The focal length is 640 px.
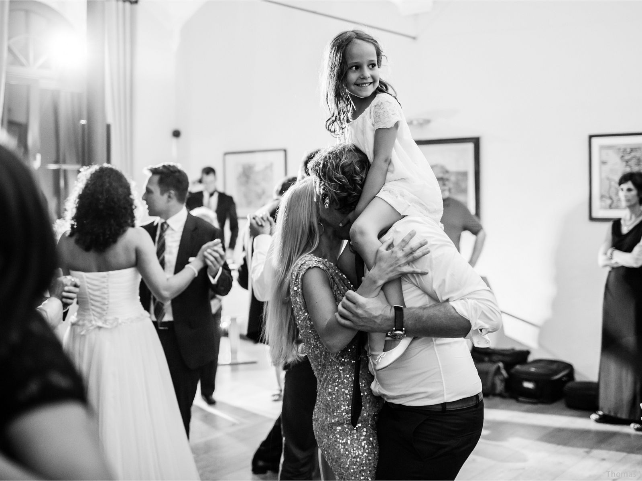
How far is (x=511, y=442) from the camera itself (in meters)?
4.45

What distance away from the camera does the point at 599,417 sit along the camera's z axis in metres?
5.04

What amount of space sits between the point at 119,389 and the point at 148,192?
45.0 inches

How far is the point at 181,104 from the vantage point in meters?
8.37

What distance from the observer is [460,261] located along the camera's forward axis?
171cm

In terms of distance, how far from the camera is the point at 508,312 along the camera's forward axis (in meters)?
6.24

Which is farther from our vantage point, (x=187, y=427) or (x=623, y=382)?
(x=623, y=382)

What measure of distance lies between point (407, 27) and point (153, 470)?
510cm

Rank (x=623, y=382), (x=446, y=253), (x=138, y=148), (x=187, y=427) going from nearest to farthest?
1. (x=446, y=253)
2. (x=187, y=427)
3. (x=623, y=382)
4. (x=138, y=148)

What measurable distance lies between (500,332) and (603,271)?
1122 mm

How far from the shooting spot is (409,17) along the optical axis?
650 cm

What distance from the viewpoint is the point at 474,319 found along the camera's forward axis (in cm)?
164

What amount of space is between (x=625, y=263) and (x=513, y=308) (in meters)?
1.43

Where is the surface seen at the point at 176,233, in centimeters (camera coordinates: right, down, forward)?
(-81, -4, 358)

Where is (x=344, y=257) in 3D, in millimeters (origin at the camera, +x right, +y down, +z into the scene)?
(72, 54, 2018)

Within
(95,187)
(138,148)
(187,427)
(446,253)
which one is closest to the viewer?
(446,253)

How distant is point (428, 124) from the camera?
6514 millimetres

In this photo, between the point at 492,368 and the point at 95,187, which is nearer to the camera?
the point at 95,187

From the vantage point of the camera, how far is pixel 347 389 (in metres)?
1.83

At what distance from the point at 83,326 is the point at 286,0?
4920mm

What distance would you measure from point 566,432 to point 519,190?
2.35 metres

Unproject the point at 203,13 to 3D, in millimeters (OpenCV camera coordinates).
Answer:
(-1500, -2903, 8149)

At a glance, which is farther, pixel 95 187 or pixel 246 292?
pixel 246 292
